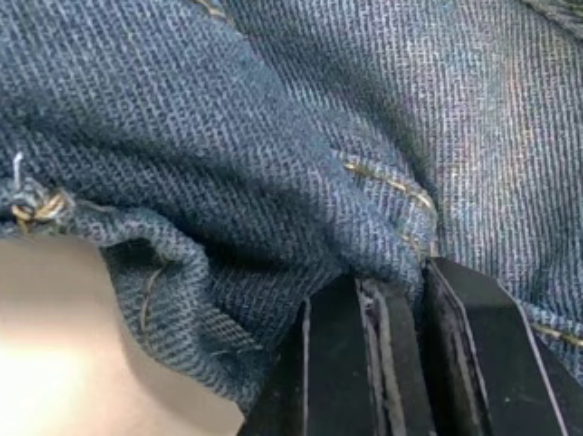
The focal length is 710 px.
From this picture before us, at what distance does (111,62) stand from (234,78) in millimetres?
14

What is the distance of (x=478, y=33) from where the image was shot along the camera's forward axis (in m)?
0.104

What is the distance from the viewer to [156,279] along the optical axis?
8.8cm

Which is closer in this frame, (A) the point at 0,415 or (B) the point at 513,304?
(B) the point at 513,304

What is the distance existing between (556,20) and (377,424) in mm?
71

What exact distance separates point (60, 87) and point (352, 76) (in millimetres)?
41

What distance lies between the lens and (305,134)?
88 mm

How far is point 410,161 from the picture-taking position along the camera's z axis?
0.102 m

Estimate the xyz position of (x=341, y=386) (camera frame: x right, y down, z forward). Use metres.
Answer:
(0.005, 0.016, 0.066)

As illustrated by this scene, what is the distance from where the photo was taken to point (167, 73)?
8.1 centimetres

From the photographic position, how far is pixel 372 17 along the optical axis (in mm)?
101

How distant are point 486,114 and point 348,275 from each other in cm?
3.6

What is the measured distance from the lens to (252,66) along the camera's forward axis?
89 millimetres

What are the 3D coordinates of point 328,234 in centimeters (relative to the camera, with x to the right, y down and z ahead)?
(0.4, 0.2, 8.6)

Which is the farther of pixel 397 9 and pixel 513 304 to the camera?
pixel 397 9

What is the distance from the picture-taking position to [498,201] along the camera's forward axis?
10.1 cm

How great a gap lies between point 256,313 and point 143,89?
0.103 feet

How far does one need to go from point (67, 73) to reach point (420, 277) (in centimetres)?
4.7

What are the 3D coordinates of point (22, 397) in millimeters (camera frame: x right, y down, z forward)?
(-38, 26, 104)

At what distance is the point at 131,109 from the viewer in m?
0.080
